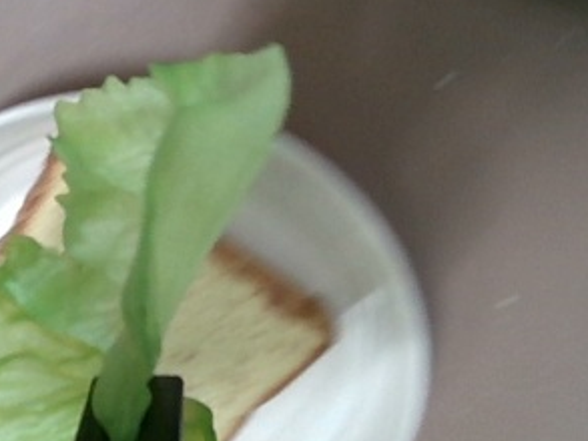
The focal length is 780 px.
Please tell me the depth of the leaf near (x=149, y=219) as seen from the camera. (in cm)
13 cm
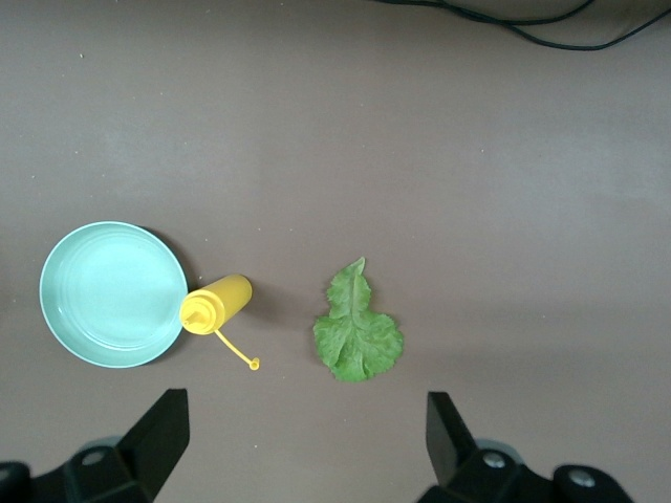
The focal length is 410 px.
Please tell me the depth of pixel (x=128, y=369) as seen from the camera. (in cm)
57 cm
